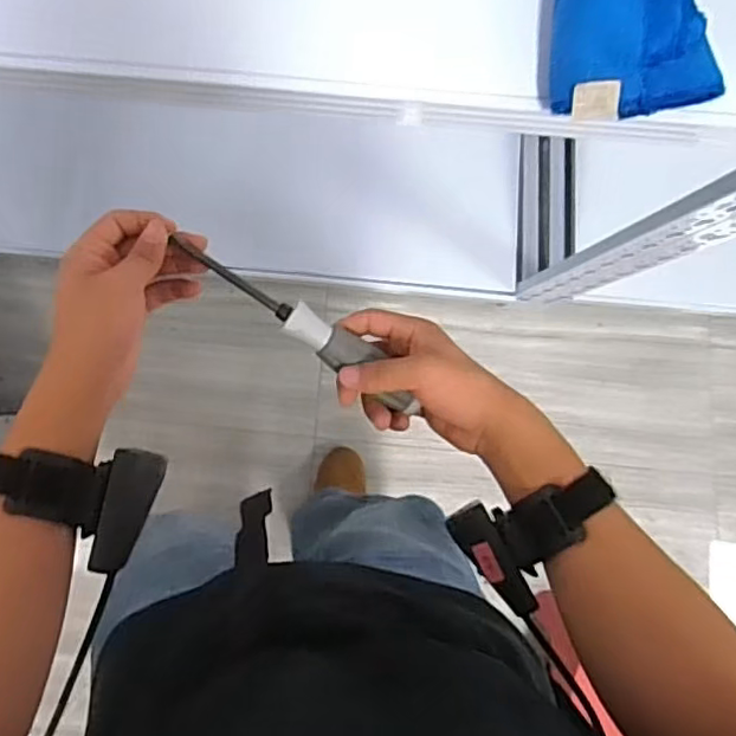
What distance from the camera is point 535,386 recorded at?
1.398 metres

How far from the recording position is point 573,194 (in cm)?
132.2

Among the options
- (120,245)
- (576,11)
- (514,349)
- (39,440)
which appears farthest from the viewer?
(514,349)

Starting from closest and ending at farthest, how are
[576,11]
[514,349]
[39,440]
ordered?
[39,440] → [576,11] → [514,349]

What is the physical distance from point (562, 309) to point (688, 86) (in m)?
1.021

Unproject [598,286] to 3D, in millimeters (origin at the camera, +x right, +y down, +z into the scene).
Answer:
(393, -153, 1204)

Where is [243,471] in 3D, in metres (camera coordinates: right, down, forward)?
(-0.249, 0.189, 1.352)

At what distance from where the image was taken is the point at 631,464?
1442 mm

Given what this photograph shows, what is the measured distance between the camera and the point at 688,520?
4.682 ft

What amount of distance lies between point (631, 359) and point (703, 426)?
0.186m

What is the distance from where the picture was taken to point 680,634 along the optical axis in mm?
426

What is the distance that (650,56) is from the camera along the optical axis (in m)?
0.461

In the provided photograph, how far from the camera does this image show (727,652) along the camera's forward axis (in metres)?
0.417

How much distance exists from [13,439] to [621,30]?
1.570ft

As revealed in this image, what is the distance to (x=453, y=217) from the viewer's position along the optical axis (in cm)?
136.9

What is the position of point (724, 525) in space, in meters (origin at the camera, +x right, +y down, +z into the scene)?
(0.676, 0.281, 1.445)

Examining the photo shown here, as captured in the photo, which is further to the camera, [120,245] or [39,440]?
[120,245]

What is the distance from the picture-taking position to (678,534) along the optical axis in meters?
1.421

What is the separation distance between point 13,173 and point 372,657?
1223 mm

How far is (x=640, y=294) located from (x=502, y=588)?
125.1 centimetres

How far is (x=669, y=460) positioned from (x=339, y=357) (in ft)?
3.828

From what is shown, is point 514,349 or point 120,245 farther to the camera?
point 514,349

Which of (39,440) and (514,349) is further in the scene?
(514,349)
